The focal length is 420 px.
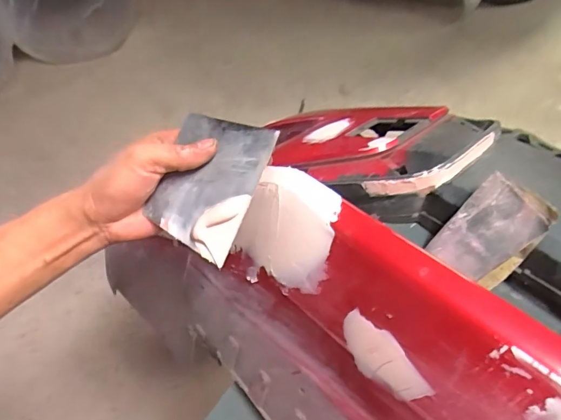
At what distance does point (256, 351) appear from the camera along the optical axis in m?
0.412

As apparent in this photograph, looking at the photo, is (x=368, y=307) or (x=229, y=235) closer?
(x=368, y=307)

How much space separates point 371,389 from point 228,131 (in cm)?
24.2

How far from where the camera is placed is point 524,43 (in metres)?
2.073

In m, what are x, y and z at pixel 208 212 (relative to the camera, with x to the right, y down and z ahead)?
(-0.061, 0.002, 0.354)

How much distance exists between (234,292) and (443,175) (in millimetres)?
250

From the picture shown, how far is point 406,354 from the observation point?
0.982 feet

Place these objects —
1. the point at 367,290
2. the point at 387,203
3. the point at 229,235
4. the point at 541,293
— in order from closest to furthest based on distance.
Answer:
the point at 367,290
the point at 229,235
the point at 541,293
the point at 387,203

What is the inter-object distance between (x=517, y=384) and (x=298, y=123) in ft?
1.729

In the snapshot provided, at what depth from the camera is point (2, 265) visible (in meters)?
0.323

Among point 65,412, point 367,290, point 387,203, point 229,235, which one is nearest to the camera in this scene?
point 367,290

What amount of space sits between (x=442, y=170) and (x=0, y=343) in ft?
4.720

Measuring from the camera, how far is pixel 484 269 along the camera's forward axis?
40.7 cm

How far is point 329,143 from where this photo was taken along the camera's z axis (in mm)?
540

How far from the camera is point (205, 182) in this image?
1.193 ft

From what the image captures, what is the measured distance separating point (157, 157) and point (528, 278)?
0.361 m

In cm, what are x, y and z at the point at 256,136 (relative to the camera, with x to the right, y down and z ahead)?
(-2.0, -6.3, 35.5)

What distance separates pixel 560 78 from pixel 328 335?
2149 mm

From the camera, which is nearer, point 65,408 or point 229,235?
point 229,235

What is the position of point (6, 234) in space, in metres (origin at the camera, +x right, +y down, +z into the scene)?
(-0.215, 0.019, 0.328)

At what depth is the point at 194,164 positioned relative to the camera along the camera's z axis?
0.354 m

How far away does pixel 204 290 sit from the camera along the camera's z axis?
1.507 feet
